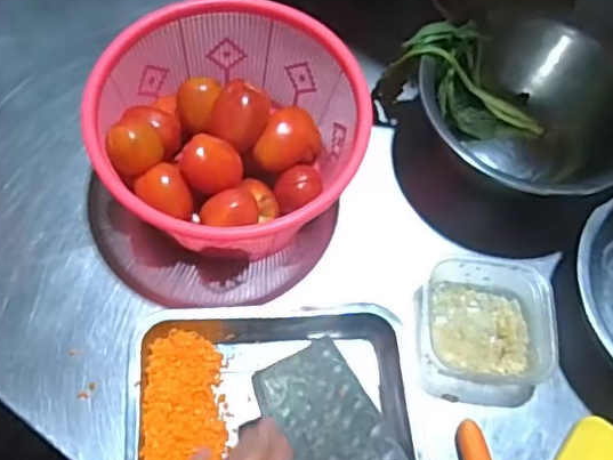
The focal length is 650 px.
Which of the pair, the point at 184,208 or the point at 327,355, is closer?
the point at 327,355

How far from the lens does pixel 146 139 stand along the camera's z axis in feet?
1.874

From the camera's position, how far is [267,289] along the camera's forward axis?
2.114ft

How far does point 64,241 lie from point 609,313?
549 mm

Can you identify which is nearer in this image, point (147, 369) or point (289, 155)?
point (147, 369)

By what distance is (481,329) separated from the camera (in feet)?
2.109

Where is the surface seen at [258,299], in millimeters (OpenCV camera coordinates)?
(-48, 69, 638)

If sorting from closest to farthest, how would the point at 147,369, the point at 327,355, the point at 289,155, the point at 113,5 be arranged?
the point at 327,355, the point at 147,369, the point at 289,155, the point at 113,5

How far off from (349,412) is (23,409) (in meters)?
0.307

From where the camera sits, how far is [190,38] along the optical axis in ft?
2.147

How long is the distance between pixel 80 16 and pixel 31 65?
92 mm

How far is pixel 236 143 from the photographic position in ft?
1.989

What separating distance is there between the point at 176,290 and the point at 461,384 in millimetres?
286

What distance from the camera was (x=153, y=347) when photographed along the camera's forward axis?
58.5cm

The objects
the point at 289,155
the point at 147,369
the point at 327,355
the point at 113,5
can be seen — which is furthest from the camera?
the point at 113,5

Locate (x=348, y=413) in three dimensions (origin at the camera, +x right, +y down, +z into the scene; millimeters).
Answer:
(30, 133, 474)

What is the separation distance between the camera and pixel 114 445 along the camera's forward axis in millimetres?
571

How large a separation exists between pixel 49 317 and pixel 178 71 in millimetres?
286

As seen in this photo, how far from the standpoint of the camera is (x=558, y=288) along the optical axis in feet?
2.225

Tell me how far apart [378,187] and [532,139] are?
0.185 meters

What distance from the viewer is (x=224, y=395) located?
59.8 centimetres

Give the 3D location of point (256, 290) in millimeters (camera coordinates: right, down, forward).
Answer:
(-51, 60, 642)
